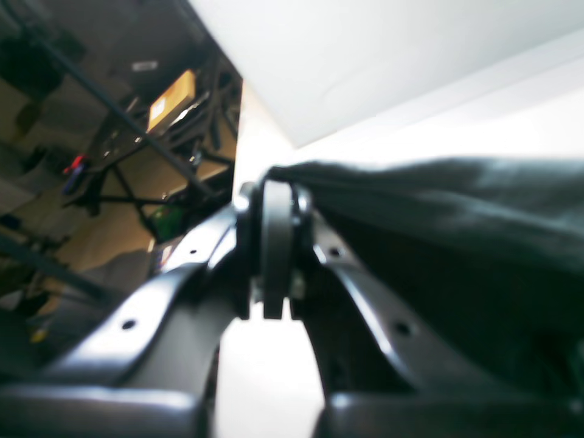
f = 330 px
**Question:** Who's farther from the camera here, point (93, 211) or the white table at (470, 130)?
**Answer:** point (93, 211)

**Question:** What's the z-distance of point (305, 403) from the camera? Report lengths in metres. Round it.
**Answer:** 0.45

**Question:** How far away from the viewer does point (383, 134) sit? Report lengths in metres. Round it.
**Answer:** 0.65

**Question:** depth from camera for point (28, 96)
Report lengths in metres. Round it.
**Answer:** 3.35

